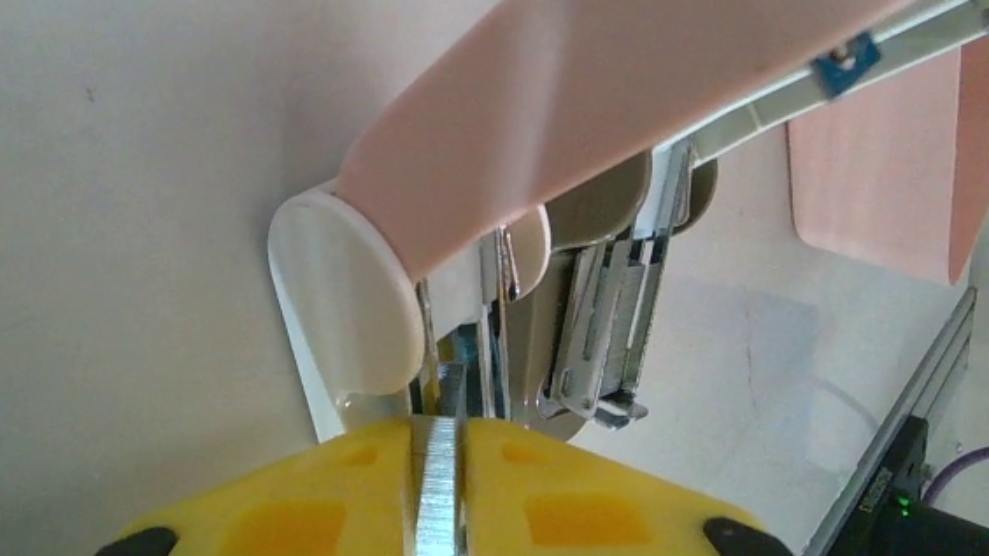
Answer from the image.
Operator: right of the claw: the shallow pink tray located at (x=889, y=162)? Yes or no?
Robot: Yes
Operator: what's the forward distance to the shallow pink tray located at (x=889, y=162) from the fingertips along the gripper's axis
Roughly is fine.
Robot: Roughly 11 cm ahead of the tips.
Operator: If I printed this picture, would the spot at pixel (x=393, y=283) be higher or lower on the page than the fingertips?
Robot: The spot at pixel (x=393, y=283) is higher in the picture.
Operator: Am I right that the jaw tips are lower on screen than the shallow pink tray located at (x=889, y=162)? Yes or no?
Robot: Yes.
